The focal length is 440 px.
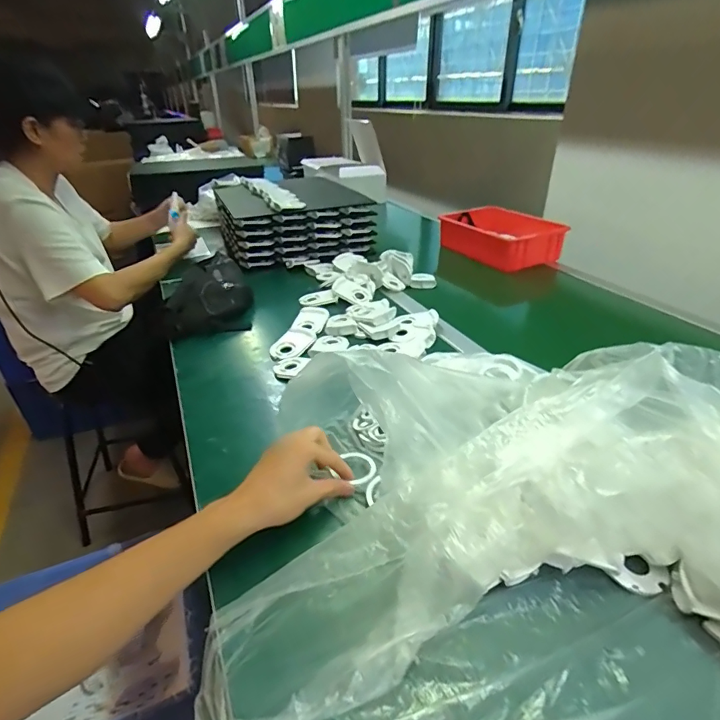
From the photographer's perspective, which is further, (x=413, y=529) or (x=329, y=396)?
(x=329, y=396)

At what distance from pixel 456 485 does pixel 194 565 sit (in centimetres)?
23.8

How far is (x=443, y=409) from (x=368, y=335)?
271mm

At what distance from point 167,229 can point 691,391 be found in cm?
143.3

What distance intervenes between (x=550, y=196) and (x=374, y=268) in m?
0.928

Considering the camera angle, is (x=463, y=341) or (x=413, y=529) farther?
(x=463, y=341)

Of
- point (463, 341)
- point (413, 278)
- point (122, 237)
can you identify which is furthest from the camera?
point (122, 237)

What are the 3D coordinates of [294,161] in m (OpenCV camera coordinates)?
(-0.402, -1.214, 2.709)

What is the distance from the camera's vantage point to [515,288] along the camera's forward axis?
1.405 metres

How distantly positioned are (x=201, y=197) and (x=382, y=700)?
5.423 ft

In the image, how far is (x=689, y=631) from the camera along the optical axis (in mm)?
355

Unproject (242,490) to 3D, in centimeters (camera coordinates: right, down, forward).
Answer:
(-11.0, 12.2, 41.6)

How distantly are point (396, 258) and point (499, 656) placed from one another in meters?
0.841

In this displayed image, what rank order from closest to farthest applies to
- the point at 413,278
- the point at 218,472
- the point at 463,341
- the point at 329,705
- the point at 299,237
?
1. the point at 329,705
2. the point at 218,472
3. the point at 463,341
4. the point at 413,278
5. the point at 299,237

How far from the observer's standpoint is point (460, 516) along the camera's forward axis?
0.376m

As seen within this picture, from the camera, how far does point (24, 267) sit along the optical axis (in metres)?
0.949

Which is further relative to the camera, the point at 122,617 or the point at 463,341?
the point at 463,341

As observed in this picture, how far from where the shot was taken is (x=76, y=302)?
1034 mm

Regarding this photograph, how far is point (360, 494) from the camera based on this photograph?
476 millimetres

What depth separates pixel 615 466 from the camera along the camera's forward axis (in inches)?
14.15

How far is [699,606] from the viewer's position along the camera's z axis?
0.361m

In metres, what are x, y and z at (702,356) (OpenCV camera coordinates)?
(0.388, -0.004, 0.502)

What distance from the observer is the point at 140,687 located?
1.008 metres
